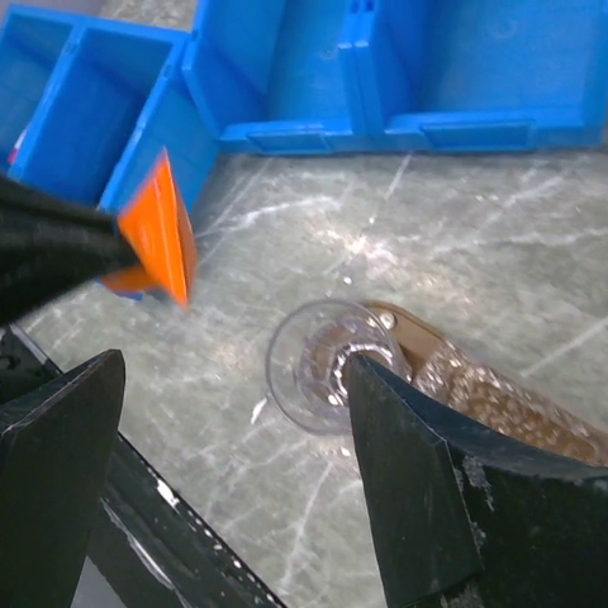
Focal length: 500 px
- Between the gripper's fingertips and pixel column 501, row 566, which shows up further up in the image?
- the gripper's fingertips
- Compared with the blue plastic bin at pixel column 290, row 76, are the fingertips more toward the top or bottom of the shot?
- bottom
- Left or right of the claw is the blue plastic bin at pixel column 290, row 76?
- right
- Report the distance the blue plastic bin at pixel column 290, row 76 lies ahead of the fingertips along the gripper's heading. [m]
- 0.405 m
